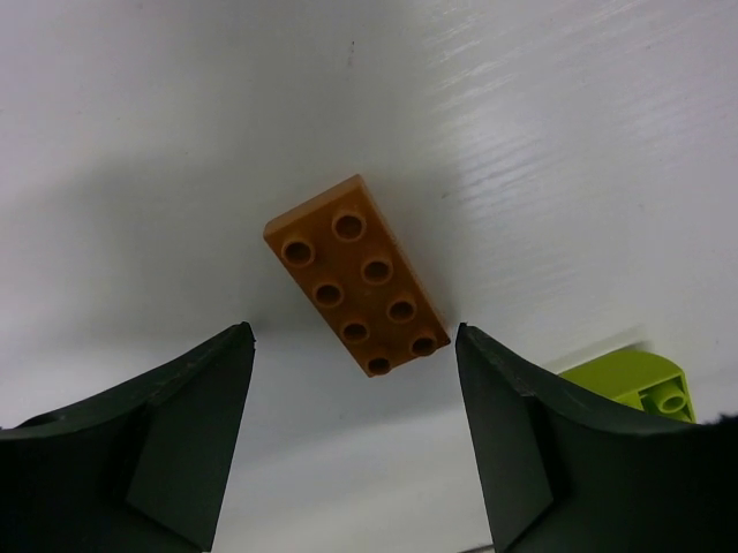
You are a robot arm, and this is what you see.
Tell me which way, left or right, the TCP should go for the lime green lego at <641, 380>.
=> Right
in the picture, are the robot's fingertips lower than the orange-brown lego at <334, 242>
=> Yes
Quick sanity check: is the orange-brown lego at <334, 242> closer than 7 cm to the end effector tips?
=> Yes
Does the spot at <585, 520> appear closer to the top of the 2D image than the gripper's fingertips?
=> No
